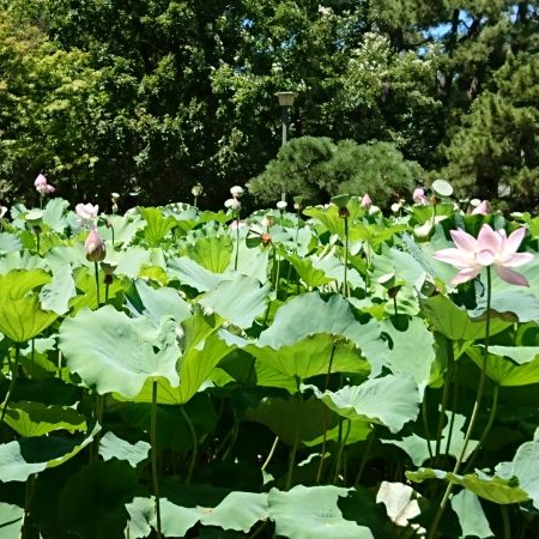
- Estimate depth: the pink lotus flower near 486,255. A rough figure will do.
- 10ft
